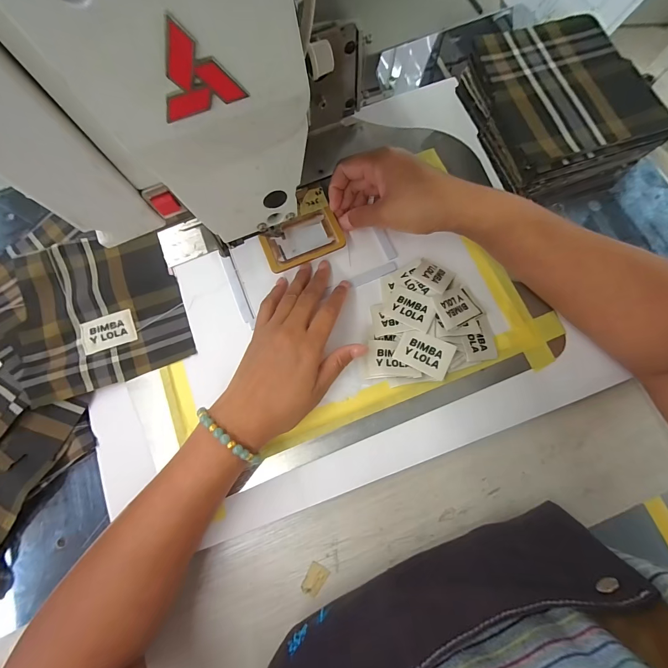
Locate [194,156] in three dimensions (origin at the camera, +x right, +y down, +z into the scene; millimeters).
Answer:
(-71, -91, 159)

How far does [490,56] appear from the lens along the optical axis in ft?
1.08

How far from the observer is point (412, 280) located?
310mm

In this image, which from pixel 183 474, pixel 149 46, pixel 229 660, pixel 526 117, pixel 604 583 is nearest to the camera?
pixel 149 46

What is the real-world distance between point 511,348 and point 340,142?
275 millimetres

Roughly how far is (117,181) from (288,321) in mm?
148

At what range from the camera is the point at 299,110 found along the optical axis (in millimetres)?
162

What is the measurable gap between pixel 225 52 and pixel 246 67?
0.01 m

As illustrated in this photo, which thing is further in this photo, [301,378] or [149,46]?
[301,378]

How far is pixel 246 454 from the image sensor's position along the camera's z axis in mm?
244

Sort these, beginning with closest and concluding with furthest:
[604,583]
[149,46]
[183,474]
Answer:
[149,46], [604,583], [183,474]

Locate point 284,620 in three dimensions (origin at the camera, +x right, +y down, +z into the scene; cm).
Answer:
(-4.3, 25.1, 27.4)

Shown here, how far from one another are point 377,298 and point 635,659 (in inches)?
10.82

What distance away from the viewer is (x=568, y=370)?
0.29 metres

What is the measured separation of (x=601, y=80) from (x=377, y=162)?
28.4 cm

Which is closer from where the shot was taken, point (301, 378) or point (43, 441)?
point (301, 378)

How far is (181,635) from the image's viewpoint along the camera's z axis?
27.3cm

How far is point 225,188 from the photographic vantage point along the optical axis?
19.5cm

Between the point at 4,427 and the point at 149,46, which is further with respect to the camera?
the point at 4,427

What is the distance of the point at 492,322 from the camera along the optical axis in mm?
307

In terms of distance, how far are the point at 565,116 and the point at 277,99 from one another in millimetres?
319

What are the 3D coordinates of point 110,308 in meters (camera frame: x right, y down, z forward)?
(-0.228, -0.026, 0.318)

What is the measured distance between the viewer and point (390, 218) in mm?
275
